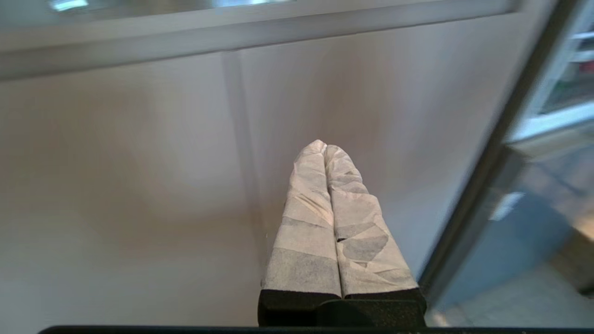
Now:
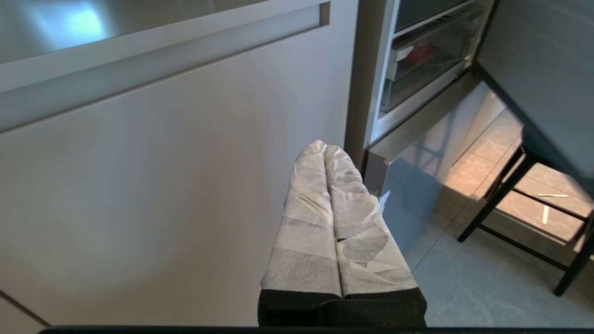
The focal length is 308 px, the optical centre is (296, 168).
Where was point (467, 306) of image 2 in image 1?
out of view
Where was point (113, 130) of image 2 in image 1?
[337, 61]
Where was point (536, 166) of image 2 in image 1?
out of view
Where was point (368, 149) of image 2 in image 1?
[507, 145]
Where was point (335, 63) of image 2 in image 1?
[509, 51]
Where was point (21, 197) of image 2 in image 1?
[274, 92]
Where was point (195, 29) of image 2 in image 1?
out of view
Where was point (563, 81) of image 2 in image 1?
out of view
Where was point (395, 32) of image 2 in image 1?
[580, 33]
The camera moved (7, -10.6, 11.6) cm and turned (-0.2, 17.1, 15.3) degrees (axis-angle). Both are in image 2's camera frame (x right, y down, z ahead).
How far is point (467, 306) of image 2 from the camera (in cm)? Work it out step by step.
Match in image 1: out of view, so can't triangulate
Depth: about 121.2 cm
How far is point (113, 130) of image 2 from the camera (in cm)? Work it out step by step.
Match in image 1: (337, 61)
Lens distortion: small
Corrected for the turn = (337, 61) rotated by (0.2, -17.1, -15.3) degrees = (215, 63)
Parallax in x = 215 - 113 = 102 px
Pixels from centre = 215 - 296 = -81 px
Depth = (focal length * move right - pixels from centre * move ahead) / parallax = (308 * 7 - (-81) * 11.6) / 102 = (2156 - (-939.6)) / 102 = 3095.6 / 102 = 30.3 cm
